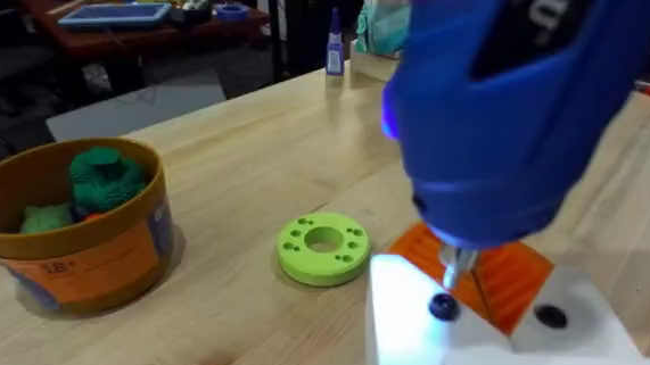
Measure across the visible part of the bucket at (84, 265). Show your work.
True span ≈ 15.5 cm
Edge pixels: (81, 140), (81, 313)
Span in pixels = 313 - 140 = 173 px
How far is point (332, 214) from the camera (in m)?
0.430
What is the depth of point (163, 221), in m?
0.353
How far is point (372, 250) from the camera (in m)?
0.417
